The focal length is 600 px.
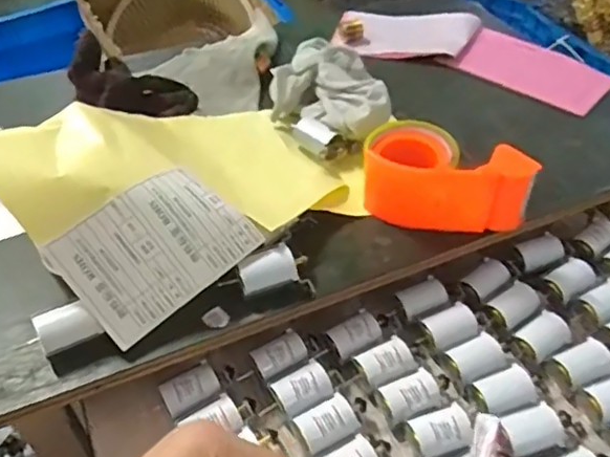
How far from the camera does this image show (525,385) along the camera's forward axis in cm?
51.5

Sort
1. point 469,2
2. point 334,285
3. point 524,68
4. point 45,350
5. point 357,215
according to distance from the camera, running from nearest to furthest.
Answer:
point 45,350 < point 334,285 < point 357,215 < point 524,68 < point 469,2

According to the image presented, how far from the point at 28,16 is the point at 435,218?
2.804 feet

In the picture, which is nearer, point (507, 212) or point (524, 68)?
point (507, 212)

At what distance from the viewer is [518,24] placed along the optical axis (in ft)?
5.877

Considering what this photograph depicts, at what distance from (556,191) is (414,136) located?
6.09 inches

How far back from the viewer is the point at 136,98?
67.9 centimetres

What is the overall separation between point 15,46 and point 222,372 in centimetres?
84.2

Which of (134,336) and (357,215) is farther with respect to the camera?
(357,215)

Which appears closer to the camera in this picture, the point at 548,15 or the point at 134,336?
the point at 134,336

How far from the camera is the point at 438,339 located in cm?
55.7

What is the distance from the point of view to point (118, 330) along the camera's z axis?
1.563 feet

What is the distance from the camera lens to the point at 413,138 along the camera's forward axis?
0.583 metres

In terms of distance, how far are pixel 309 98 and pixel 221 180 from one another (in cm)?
14.1

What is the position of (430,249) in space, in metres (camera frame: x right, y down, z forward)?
(0.117, 0.020, 0.564)

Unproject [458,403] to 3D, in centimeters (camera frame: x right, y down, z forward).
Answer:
(13.0, 14.8, 51.3)

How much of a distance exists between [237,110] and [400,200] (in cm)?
24.7

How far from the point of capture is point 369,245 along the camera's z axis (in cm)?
56.9

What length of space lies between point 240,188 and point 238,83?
0.139 m

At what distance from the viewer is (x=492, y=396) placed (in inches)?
20.20

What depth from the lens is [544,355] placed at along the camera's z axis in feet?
1.786

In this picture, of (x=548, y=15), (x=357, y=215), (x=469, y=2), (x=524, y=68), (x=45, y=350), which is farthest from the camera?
(x=469, y=2)

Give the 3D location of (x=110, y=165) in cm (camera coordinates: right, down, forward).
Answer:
(-15.9, -5.2, 49.4)
